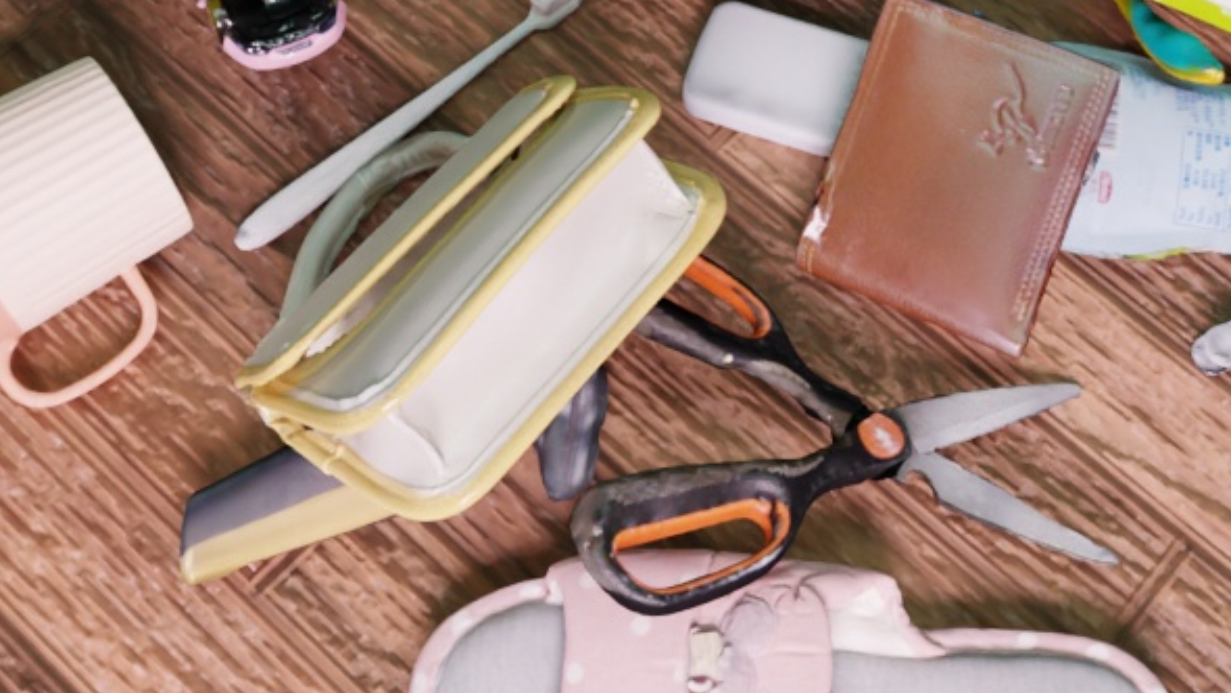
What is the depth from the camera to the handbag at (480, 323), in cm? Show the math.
Edges: (654, 97), (301, 453)
Real size across the view ≈ 18.3 cm
Apparent size = √((654 − 301)² + (453 − 97)²) = 501 px
Focal length ≈ 1910 px
Depth = focal length × real size ÷ apparent size = 1910 × 18.3 ÷ 501 = 69.8 cm
